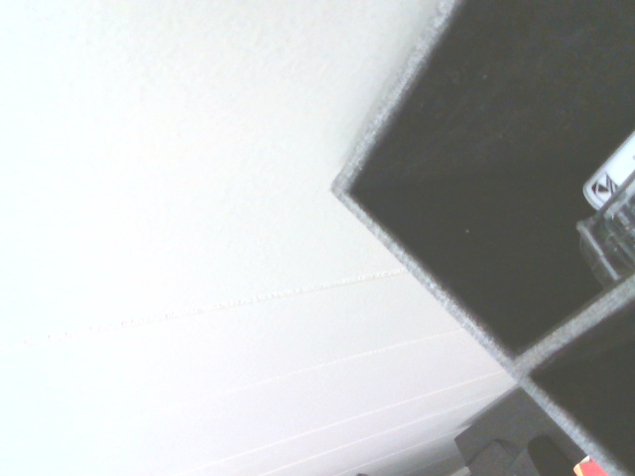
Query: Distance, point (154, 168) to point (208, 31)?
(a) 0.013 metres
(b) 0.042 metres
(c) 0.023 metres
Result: b
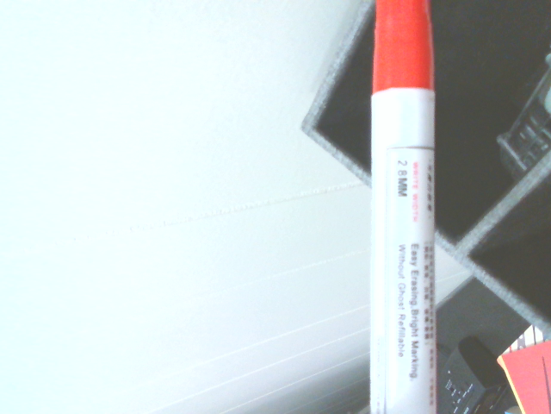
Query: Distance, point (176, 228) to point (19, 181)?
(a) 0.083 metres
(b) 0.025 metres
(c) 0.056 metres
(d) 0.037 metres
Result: a
